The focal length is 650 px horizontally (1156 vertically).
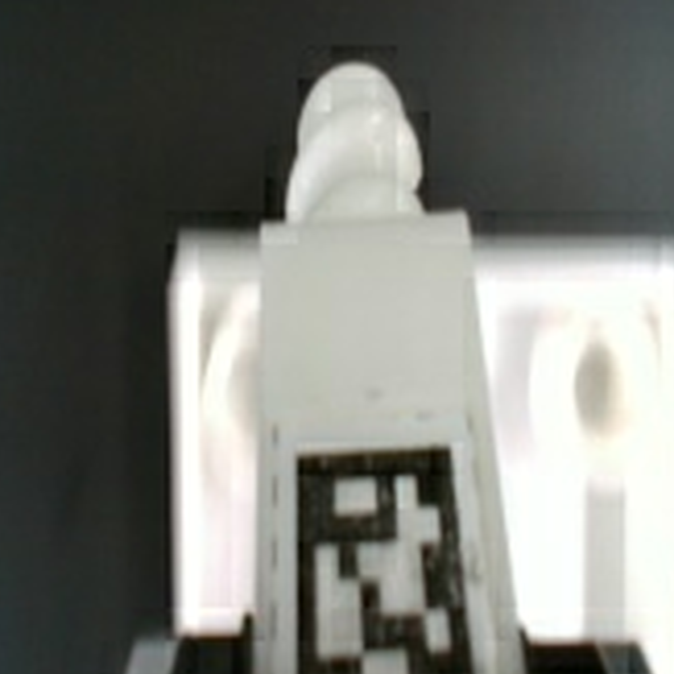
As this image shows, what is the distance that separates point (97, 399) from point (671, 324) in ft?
0.668

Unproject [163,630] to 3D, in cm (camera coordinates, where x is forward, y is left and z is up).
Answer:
(22.3, 5.9, -5.6)

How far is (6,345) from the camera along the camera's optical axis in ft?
0.719

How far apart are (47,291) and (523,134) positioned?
16.8 centimetres

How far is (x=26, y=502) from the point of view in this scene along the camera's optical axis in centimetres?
22.0

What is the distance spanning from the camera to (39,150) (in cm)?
22.0

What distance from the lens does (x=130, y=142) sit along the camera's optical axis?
0.728 ft

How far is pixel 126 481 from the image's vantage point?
222 millimetres

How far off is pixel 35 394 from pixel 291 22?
0.112 metres

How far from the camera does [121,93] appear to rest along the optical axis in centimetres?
22.2

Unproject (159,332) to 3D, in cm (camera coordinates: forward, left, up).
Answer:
(22.3, 6.1, 0.1)

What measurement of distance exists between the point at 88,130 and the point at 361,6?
9.7 cm

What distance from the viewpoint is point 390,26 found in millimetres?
232

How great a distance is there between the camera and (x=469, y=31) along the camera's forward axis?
0.235 metres

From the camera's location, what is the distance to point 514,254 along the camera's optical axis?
234 mm

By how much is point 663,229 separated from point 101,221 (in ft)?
0.659

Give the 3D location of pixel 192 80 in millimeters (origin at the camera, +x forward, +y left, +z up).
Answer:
(224, 50, 49)

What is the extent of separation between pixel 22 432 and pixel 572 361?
0.190 m
